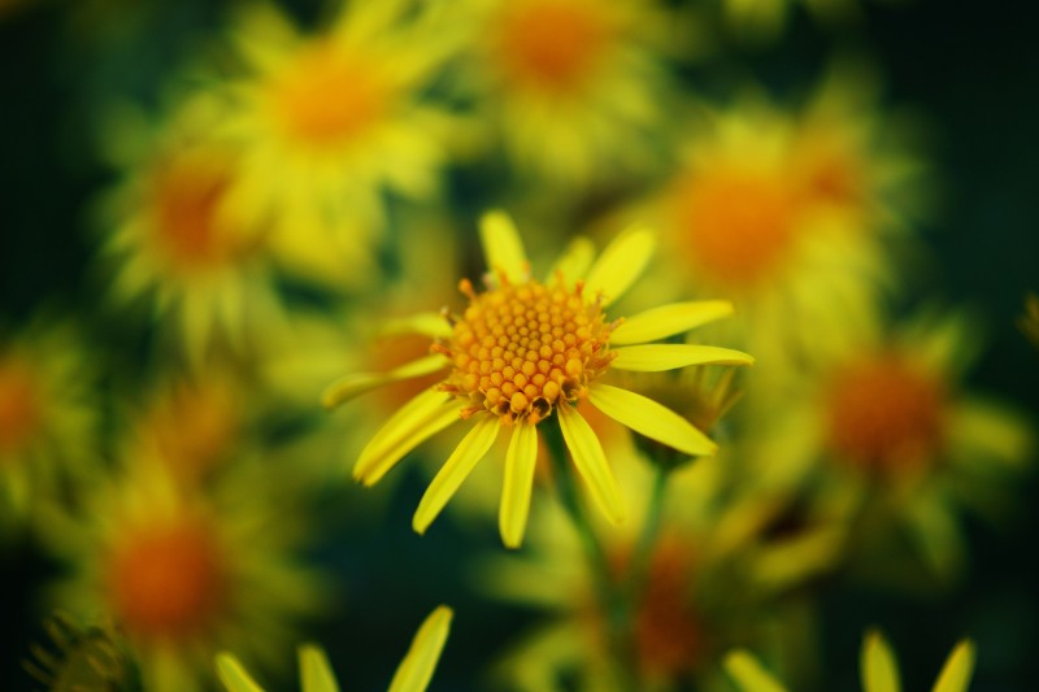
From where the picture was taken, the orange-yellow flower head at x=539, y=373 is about 70 millimeters away.
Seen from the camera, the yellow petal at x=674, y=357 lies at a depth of 67 millimeters.
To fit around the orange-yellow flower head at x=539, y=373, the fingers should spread 20 millimeters.
